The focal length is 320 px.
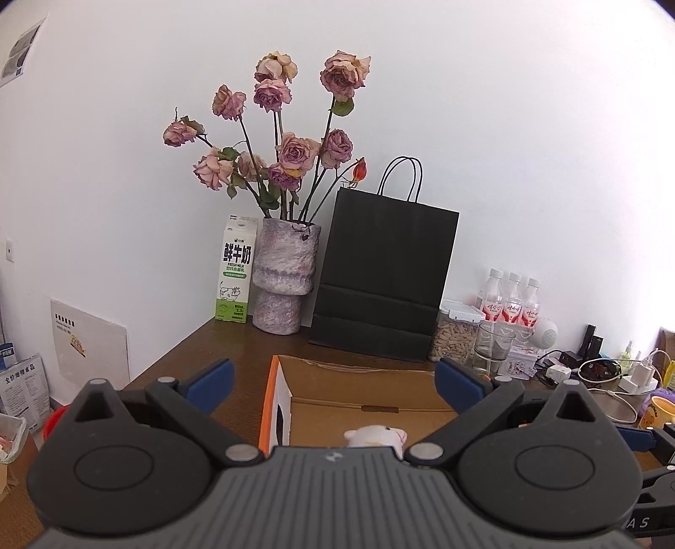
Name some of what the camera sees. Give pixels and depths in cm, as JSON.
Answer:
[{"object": "plush toy", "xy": [375, 435], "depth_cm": 29.6}]

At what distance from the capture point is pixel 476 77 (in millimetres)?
638

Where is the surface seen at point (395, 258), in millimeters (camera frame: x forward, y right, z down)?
(625, 121, -49)

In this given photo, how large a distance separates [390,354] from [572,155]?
0.759 metres

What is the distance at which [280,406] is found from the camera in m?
0.343

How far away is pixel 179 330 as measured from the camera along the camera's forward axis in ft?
2.610

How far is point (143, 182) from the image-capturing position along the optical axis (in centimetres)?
73.0

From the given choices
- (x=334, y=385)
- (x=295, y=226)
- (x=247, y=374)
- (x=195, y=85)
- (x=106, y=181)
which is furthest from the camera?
(x=106, y=181)

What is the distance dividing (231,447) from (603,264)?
3.478 ft

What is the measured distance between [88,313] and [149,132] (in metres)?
0.613

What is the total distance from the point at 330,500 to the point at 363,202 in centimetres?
60.9

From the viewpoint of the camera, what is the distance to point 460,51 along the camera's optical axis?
626 millimetres

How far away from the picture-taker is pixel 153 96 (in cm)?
68.4

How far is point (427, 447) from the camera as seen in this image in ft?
0.200

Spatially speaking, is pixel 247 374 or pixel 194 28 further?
pixel 194 28

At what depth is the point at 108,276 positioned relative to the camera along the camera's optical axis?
783mm

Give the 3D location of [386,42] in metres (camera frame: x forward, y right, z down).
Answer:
(0.636, 0.133, -0.621)

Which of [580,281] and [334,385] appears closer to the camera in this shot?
[334,385]
